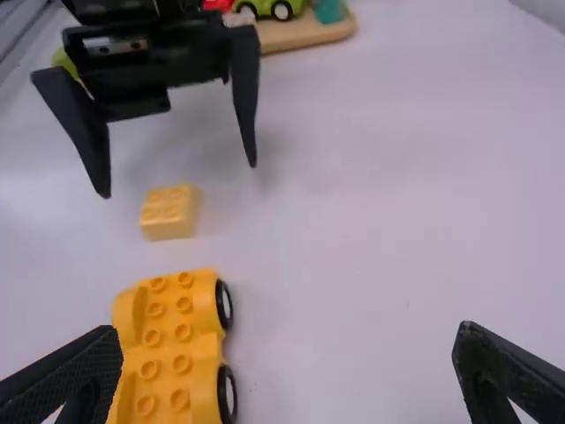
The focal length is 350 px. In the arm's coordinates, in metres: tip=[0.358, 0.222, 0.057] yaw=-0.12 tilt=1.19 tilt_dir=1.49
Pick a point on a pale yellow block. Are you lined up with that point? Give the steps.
Pale yellow block: at (169, 209)
Where the gripper would land if lowered straight down: (308, 420)
Gap right in the picture ≈ -0.089 m
Gap up in the picture ≈ 0.128 m
Picture right, in the arm's axes = (cos(yaw), sin(yaw)) = (cos(-0.12), sin(-0.12)) = (0.993, -0.120)
Picture up, in the arm's axes = (-sin(yaw), cos(yaw)) = (0.120, 0.993)
Move = gap right × picture right + gap up × picture up = -0.089 × (0.993, -0.120) + 0.128 × (0.120, 0.993) = (-0.073, 0.138) m
Target = tip + move = (0.358, 0.222) + (-0.073, 0.138) = (0.285, 0.360) m
Distance to move = √((-0.073)² + 0.138²) = 0.156 m
Lined up (within 0.02 m)? 0.156 ≥ 0.02, so no
